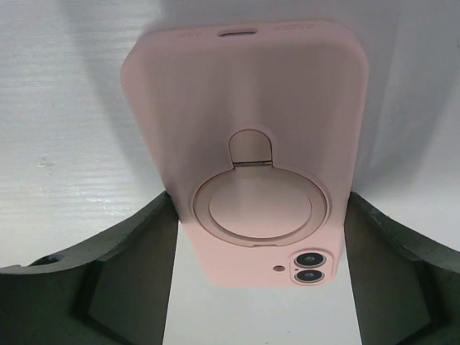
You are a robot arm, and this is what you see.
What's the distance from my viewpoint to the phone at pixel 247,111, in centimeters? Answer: 10 centimeters.
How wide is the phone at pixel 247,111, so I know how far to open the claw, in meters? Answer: 0.07 meters.
